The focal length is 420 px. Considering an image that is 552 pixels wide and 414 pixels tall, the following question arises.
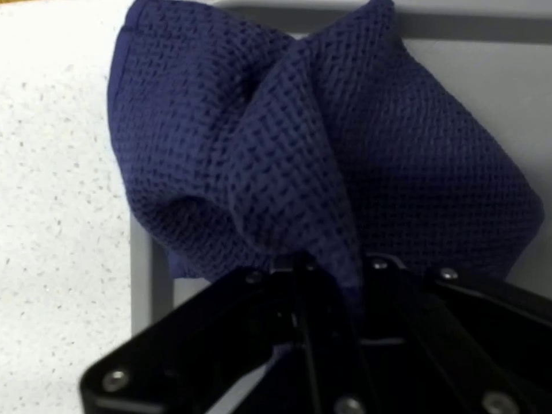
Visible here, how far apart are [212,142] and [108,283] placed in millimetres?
141

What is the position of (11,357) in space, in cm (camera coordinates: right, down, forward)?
(-16.2, 9.2, 24.7)

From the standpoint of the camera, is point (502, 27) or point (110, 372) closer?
point (110, 372)

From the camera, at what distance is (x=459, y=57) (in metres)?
0.210

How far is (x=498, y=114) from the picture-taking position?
217 millimetres

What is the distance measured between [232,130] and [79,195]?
13.0cm

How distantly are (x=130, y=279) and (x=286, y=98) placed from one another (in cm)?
13.8

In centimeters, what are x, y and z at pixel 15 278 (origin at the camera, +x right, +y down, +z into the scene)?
(-15.2, 4.2, 23.5)

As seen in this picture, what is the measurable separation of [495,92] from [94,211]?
0.217 meters

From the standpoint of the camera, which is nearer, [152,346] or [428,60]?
[152,346]

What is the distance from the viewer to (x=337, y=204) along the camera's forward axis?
0.419 ft

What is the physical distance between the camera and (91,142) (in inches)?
8.60

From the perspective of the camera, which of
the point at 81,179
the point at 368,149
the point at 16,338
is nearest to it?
the point at 368,149

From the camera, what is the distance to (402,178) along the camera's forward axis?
17.5 centimetres

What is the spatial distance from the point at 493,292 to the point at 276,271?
0.188 feet

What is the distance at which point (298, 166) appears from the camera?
0.128 metres

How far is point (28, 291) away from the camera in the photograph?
237mm

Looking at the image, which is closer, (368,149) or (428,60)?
(368,149)

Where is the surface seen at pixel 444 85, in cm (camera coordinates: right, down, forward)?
(8.3, -6.0, 21.3)

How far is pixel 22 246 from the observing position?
231 millimetres

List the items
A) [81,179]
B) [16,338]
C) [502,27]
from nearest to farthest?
[502,27] < [81,179] < [16,338]

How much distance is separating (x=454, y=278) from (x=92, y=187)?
0.185 m

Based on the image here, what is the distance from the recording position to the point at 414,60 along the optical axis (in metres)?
0.198
